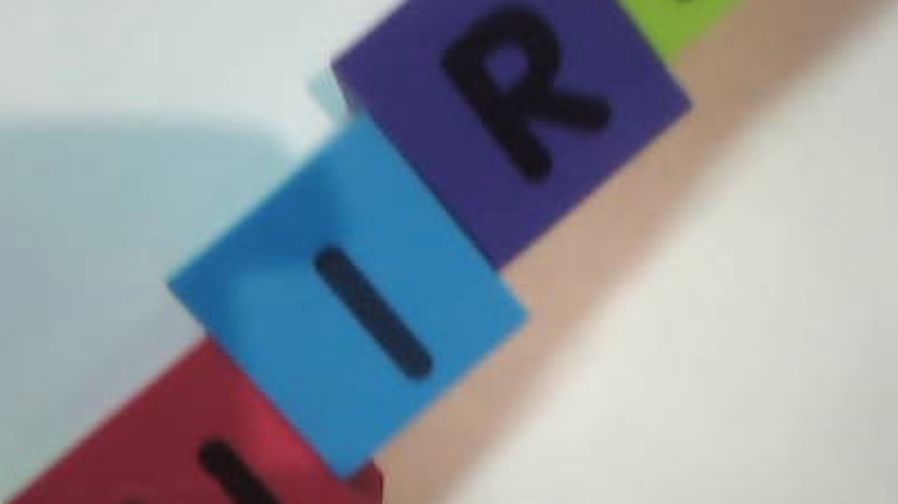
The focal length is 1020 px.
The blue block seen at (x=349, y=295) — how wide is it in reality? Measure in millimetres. 49 millimetres.
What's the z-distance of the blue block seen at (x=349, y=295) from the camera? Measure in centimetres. 19.7 centimetres.
